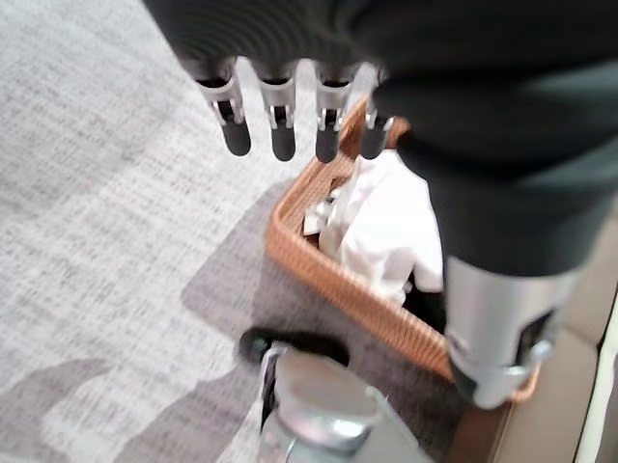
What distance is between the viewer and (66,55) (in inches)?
25.73

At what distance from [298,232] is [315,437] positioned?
0.34m

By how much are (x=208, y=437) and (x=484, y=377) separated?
53.1cm

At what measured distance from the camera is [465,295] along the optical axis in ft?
0.34

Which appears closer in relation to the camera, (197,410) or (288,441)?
(288,441)

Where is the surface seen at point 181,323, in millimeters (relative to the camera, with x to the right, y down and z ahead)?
(-245, 138, 546)

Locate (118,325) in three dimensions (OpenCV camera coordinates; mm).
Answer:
(-347, 136, 528)

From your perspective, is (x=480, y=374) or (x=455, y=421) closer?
(x=480, y=374)

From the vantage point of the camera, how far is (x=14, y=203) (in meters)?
0.55

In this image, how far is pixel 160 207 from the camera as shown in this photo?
597mm

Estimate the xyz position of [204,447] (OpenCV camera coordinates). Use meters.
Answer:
(-0.188, 0.335, 0.505)

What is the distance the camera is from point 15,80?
61.5cm

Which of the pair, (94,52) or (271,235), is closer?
(271,235)

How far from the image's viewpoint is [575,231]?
74 mm

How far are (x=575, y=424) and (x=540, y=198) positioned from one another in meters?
0.47

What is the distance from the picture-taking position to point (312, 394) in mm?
243

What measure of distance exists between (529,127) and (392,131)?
1.527 feet

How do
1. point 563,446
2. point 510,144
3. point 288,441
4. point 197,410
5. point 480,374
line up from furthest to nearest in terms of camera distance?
point 197,410, point 563,446, point 288,441, point 480,374, point 510,144

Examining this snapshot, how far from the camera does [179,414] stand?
51.0 cm

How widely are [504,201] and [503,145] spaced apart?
0.56 inches

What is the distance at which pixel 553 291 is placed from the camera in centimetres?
9.0

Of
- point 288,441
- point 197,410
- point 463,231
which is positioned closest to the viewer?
point 463,231

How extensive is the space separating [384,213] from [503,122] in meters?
0.36
